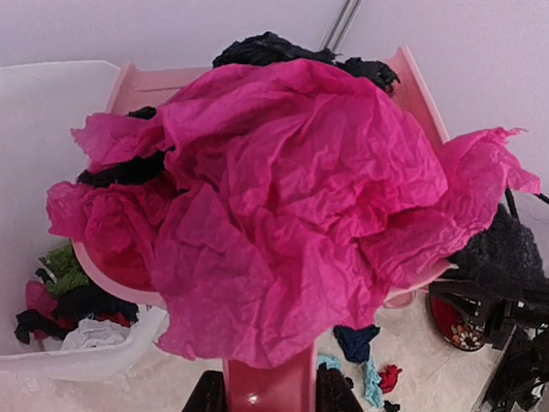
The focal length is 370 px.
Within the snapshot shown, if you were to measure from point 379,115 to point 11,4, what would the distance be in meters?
0.416

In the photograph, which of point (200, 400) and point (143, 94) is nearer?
point (200, 400)

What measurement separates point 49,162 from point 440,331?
1.984 feet

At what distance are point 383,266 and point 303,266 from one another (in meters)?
0.021

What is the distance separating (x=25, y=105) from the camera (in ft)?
0.761

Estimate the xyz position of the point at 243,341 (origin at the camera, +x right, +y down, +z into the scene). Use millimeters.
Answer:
(-6, 27, 70)

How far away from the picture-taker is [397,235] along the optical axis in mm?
82

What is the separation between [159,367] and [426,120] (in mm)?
397

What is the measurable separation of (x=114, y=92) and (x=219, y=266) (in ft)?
0.395

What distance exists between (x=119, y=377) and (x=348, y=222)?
0.403 metres

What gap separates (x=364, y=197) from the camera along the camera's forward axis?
81 mm

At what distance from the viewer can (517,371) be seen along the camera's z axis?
0.516 meters

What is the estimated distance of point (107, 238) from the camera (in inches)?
3.94

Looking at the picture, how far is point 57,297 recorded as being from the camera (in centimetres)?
36.9

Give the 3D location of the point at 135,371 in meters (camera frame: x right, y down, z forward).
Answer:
(-0.163, 0.196, 0.381)

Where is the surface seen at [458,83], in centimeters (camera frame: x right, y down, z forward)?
(37.0, -24.5, 64.0)

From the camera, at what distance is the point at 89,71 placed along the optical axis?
0.239m

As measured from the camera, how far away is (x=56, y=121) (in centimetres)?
25.9

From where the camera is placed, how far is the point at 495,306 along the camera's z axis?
31.4 cm

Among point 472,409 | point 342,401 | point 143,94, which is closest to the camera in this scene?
point 342,401

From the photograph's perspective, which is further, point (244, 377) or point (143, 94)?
point (143, 94)

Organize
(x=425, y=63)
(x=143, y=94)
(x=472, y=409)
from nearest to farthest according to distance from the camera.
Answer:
(x=143, y=94)
(x=472, y=409)
(x=425, y=63)

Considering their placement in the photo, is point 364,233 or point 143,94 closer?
point 364,233
